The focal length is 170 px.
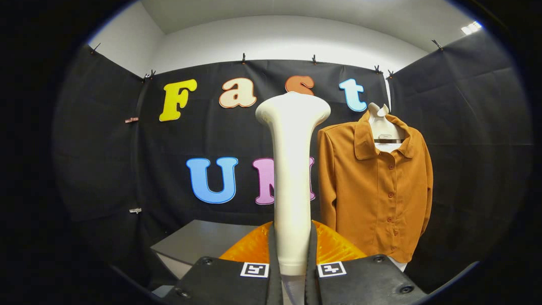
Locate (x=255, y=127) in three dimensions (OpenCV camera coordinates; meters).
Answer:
(-0.093, -0.164, 0.962)

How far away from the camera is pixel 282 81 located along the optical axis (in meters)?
0.989

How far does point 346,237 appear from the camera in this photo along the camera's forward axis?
363 mm

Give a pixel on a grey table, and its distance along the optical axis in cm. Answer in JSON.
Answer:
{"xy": [199, 241], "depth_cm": 43.5}

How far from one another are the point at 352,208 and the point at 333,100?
86.8cm

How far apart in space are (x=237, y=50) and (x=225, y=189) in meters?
1.136

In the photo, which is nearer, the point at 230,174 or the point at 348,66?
the point at 230,174

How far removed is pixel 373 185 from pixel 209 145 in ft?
2.800

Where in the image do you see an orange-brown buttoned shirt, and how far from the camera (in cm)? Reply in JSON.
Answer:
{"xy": [376, 189], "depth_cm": 38.3}

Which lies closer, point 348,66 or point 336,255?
point 336,255

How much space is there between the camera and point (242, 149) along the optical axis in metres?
0.947

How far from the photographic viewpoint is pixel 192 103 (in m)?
0.935

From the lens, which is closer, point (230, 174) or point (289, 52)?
point (230, 174)

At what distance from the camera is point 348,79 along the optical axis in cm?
101.6

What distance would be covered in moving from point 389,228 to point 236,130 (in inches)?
35.94

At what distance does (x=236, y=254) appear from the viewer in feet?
0.270

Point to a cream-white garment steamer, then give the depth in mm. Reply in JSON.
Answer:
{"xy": [292, 163], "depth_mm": 134}

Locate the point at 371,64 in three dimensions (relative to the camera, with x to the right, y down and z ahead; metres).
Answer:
(0.848, -0.899, 1.062)

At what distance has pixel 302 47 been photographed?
104.6cm

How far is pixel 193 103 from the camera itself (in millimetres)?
935

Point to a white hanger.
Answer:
(382, 122)
